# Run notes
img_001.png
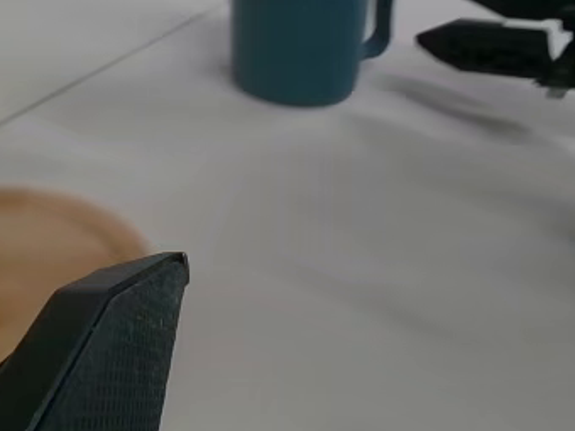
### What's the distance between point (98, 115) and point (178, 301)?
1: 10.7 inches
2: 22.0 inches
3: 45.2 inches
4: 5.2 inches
1

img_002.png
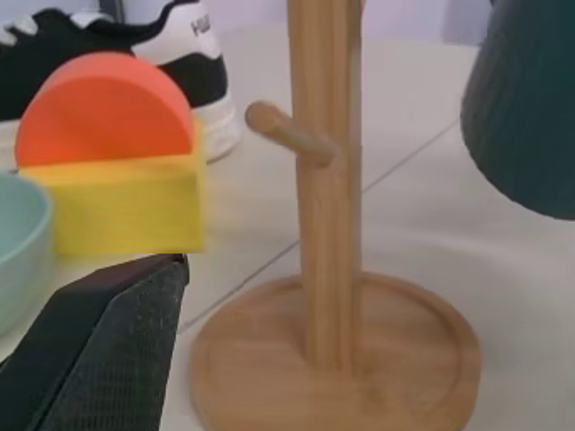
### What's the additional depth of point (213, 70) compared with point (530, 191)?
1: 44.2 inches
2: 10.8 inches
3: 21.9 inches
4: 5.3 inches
2

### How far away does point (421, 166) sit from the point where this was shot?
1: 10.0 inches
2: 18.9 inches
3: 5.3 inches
2

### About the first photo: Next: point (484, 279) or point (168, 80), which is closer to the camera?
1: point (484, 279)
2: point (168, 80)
1

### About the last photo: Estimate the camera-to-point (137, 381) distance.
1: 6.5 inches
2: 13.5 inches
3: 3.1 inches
3

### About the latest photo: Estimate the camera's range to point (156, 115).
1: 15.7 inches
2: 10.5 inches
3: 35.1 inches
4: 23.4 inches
1

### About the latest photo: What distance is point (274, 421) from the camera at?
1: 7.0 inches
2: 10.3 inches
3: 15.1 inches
2

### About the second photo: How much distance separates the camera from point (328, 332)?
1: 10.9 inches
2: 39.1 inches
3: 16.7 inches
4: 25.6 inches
1

